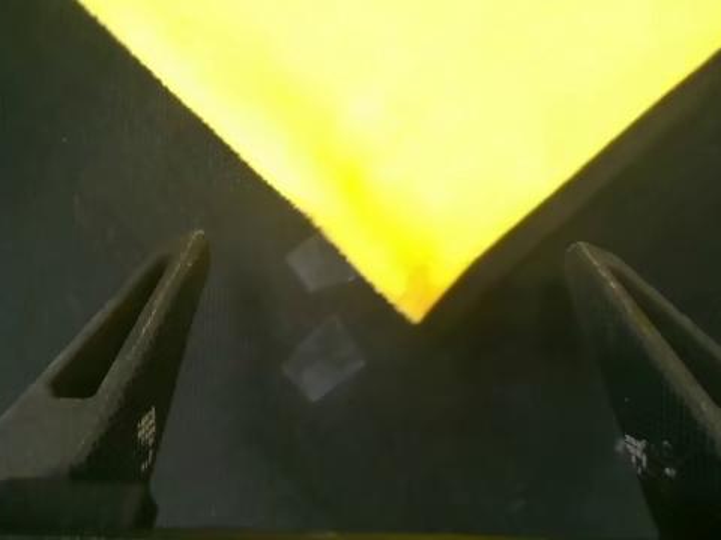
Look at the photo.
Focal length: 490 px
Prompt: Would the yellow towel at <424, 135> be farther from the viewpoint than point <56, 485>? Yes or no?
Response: Yes.

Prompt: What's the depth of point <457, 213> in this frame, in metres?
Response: It's about 0.15 m away.

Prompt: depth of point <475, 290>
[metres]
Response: Roughly 0.15 m from the viewpoint.

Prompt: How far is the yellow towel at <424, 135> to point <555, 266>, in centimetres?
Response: approx 6 cm

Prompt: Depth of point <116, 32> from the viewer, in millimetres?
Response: Point <116, 32> sits about 138 mm away.

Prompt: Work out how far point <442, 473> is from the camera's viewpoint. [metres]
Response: Somewhere near 0.17 m.

